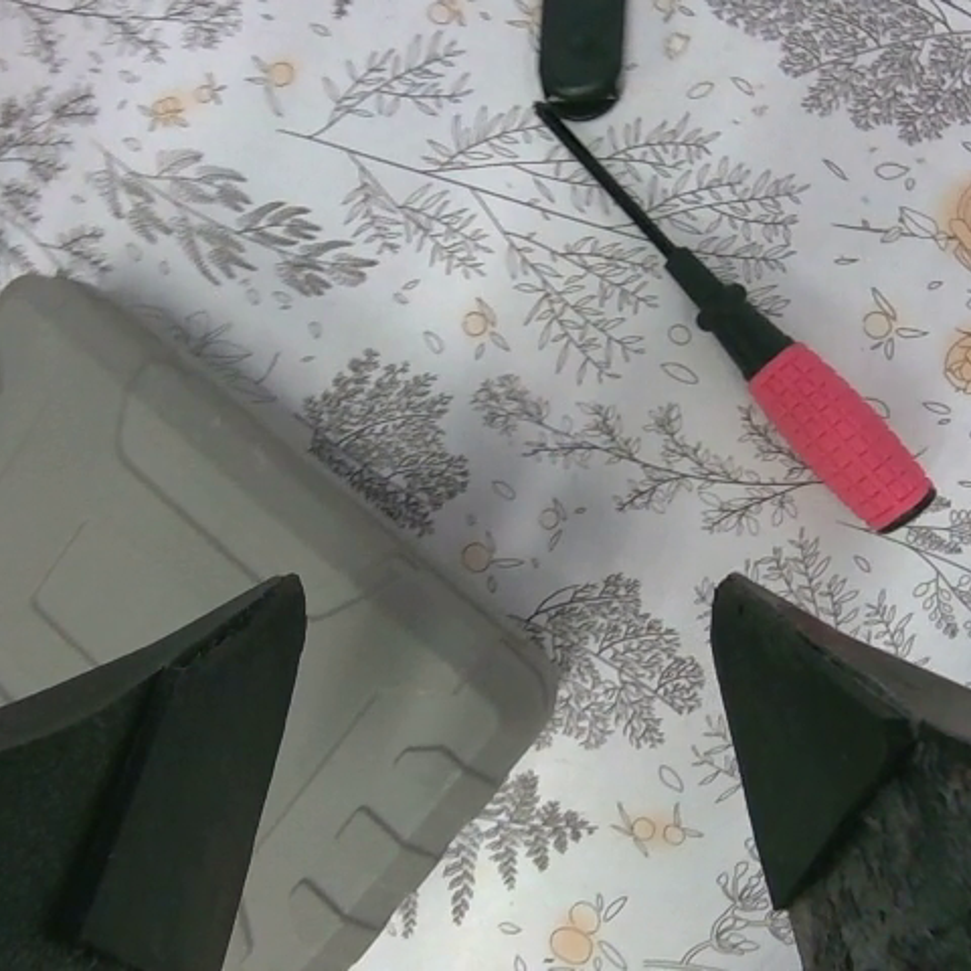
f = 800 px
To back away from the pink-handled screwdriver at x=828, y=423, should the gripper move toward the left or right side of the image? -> left
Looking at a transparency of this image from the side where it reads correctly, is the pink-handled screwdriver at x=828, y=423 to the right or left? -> right
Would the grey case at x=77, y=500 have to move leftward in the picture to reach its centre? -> no
